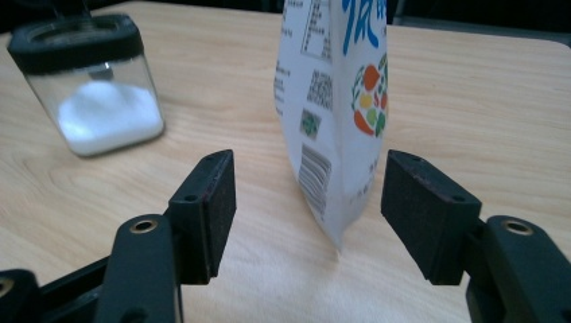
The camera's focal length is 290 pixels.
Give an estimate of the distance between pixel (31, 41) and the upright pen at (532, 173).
There isn't an upright pen in this view.

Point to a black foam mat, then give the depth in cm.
I'd need a view that shows the black foam mat, and this one doesn't.

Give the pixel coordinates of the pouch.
(336, 101)

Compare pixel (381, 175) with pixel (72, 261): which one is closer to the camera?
Pixel (72, 261)

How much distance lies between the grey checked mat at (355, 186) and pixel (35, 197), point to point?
I can't answer that: there isn't a grey checked mat in the photo.

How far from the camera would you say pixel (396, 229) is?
9.4 centimetres

